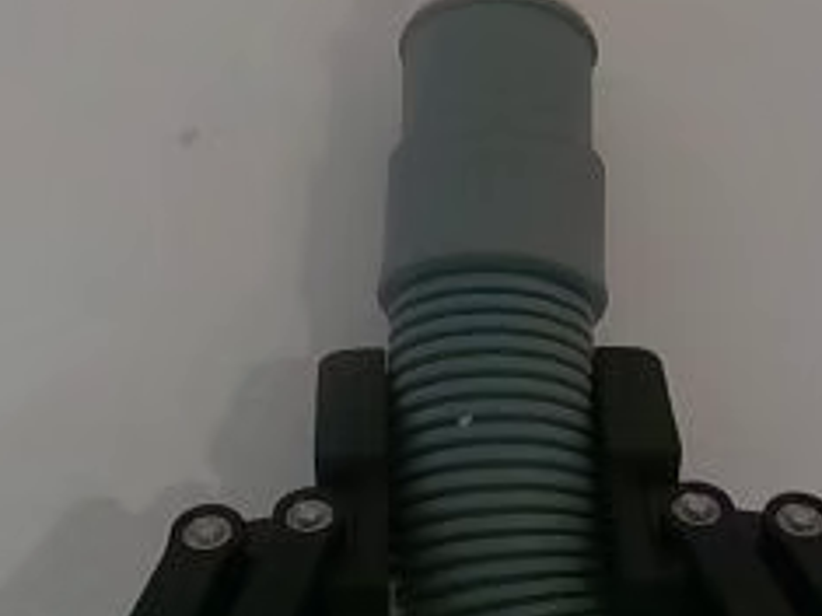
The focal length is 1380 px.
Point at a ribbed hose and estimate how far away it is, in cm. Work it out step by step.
Position in the image: (498, 530)
Edges: (391, 341), (594, 333)
Apparent span = √((594 − 391)² + (341 − 333)²) = 203 px
Real span ≈ 2.3 cm
Distance = focal length × real span ÷ apparent span = 1380 × 2.3 ÷ 203 = 15.6 cm
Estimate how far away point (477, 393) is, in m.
0.154
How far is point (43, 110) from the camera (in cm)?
16.3
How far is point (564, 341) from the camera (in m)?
0.156
